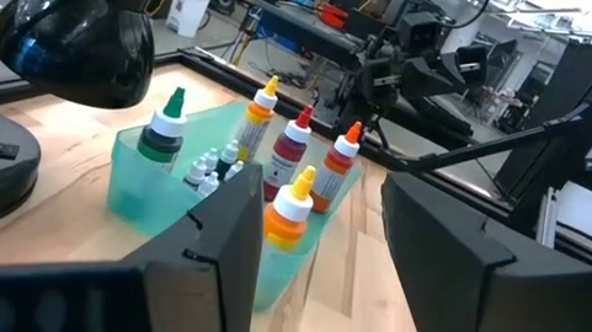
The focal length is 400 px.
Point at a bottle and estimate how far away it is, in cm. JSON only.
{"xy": [289, 149], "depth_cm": 45.6}
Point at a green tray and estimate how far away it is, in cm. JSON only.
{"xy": [149, 197], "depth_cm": 33.3}
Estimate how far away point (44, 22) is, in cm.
30.5
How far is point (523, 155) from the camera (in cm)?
80.2
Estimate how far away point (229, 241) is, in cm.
6.8
